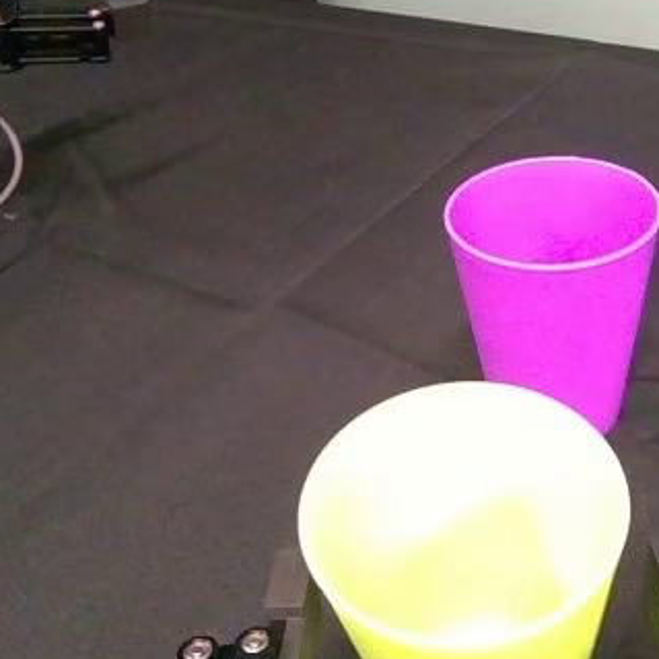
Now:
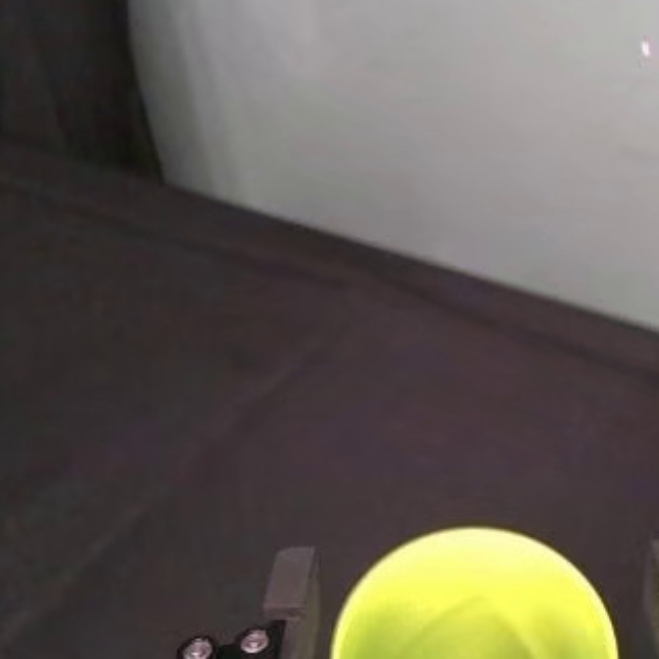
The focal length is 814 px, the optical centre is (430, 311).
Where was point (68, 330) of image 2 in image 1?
[322, 91]
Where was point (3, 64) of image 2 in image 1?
out of view
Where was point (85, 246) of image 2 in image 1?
[312, 46]
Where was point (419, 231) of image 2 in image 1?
hidden
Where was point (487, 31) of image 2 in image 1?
out of view
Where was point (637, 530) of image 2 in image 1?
out of view
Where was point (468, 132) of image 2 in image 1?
out of view
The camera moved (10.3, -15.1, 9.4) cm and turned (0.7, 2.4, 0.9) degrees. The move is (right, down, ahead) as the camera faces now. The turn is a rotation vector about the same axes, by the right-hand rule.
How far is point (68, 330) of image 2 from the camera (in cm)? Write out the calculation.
In image 1: (322, 91)
Lens distortion: small
With the camera's turn undone = (322, 91) rotated by (-0.7, -2.4, -0.9) degrees = (284, 102)
Disparity in y = 102 - 330 = -228 px
Pixels from centre = 102 - 311 = -209 px
Depth = (focal length * move down - pixels from centre * move ahead) / disparity = (814 * (-15.1) - (-209) * 9.4) / (-228) = (-12291.4 - (-1964.6)) / (-228) = -10326.8 / (-228) = 45.3 cm
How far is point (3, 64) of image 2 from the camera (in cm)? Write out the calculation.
In image 1: out of view, so can't triangulate
Depth: about 78.7 cm
